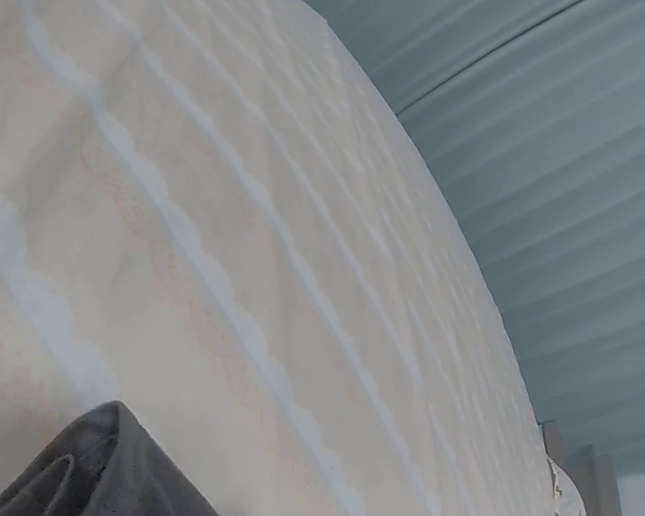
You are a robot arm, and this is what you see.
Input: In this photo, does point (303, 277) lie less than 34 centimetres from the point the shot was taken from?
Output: yes
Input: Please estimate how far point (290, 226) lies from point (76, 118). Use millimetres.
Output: My estimate is 142 millimetres.
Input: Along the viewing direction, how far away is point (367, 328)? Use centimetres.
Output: Depth: 27.4 centimetres.
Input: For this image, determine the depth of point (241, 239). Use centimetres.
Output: Estimated at 19.6 centimetres.
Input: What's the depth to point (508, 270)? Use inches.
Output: Looks like 53.3 inches.
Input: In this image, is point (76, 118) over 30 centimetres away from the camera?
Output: no
